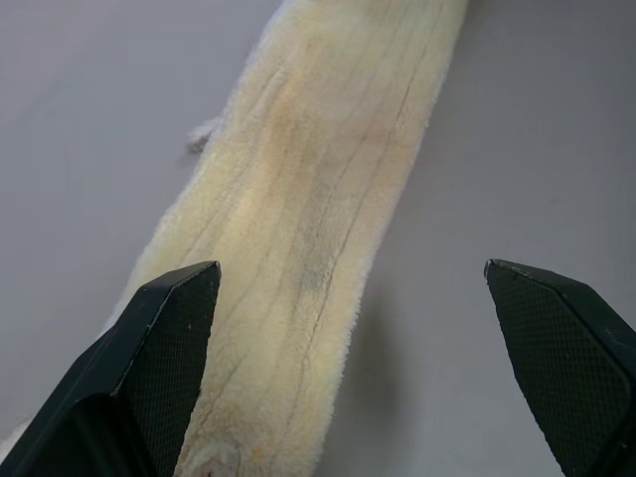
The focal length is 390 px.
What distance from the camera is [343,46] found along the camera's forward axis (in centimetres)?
20.1

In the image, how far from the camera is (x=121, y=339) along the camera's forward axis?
0.210 ft

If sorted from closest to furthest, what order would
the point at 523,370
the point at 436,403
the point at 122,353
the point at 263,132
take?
the point at 122,353 < the point at 523,370 < the point at 436,403 < the point at 263,132

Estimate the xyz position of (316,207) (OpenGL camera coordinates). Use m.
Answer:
(-0.001, 0.013, -0.154)

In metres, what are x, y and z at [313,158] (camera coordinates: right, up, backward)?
(-0.002, 0.034, -0.166)

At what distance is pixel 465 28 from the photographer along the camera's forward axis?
21.2 cm

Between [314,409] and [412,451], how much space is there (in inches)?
1.28

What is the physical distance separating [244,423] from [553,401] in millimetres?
82

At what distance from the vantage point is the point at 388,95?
0.602 feet

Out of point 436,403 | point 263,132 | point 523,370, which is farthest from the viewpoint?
point 263,132

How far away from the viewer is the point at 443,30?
0.683 feet

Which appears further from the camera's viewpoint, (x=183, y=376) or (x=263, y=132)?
(x=263, y=132)

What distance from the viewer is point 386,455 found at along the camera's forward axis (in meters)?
0.120

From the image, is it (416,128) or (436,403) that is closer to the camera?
(436,403)

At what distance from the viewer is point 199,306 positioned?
0.088 m

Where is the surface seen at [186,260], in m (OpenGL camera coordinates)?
(-0.046, -0.007, -0.137)

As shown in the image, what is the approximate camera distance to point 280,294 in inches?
5.39

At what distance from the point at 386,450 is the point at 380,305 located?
4.7 centimetres

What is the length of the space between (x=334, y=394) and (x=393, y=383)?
0.065ft

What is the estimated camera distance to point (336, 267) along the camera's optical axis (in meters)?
0.144

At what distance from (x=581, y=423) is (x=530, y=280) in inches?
1.11

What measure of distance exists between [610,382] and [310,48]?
0.189m

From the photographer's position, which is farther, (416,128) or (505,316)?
(416,128)
